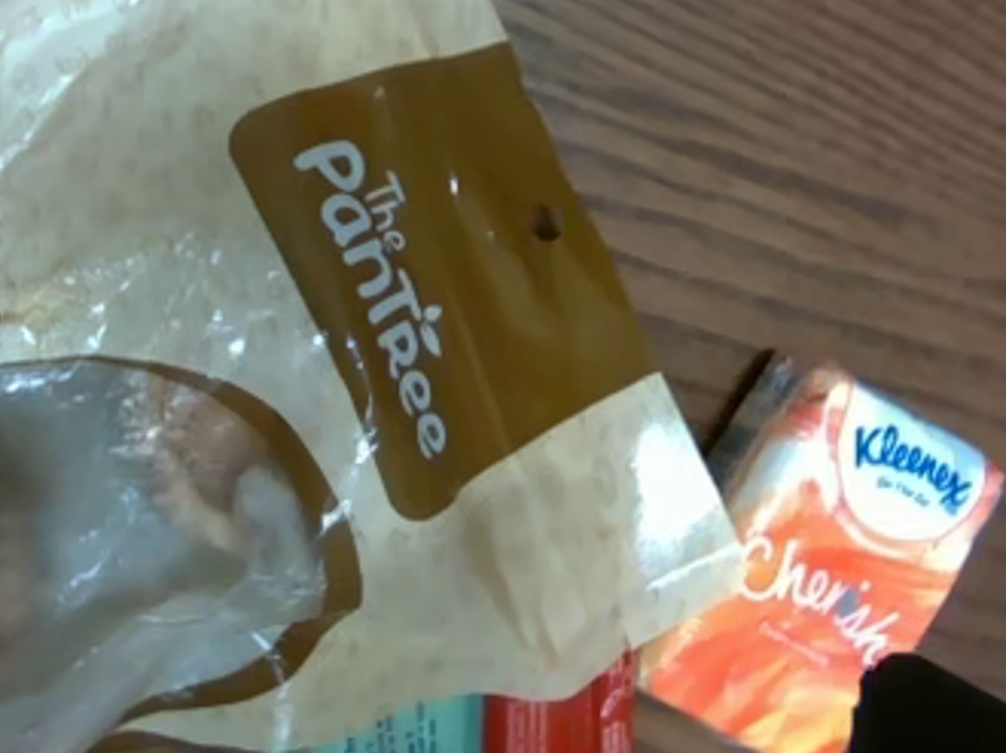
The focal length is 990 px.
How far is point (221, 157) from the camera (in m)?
0.15
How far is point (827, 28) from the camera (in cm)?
20.5
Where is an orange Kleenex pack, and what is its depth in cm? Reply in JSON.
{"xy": [855, 553], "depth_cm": 19.4}
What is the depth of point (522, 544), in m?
0.17
